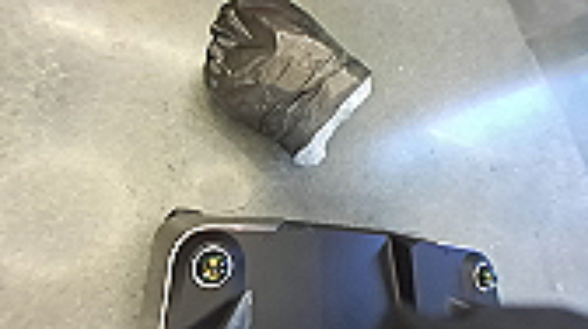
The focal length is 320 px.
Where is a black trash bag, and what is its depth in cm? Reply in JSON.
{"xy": [288, 85], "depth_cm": 60.6}
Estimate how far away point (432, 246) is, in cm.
62.4
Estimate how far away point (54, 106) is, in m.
0.66
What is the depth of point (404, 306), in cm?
58.6
